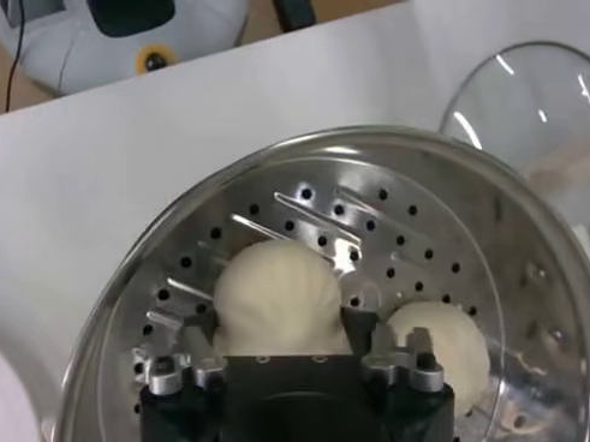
Based on this photo, what's the distance between point <257, 135> and point <554, 142>?
Options: 366mm | 208mm
366mm
Are the camera and point <257, 135> separated by more than 200mm?
Options: No | Yes
Yes
Okay, point <30, 101> versus point <76, 123>: which one's closer to the camera?
Options: point <76, 123> | point <30, 101>
point <76, 123>
Depth of point <298, 203> from the viewer?
Options: 256mm | 124mm
256mm
How far is point <76, 123> away from point <298, 203>?
Options: 235mm | 332mm | 470mm
235mm
Can you tell me whether point <554, 142> or point <125, 354> is closer to the camera?
Options: point <554, 142> | point <125, 354>
point <125, 354>
does the camera sit more than 120mm from point <475, 342>
Options: Yes | No
Yes
dist point <30, 101> to point <125, 354>?
Options: 723mm | 1032mm
1032mm
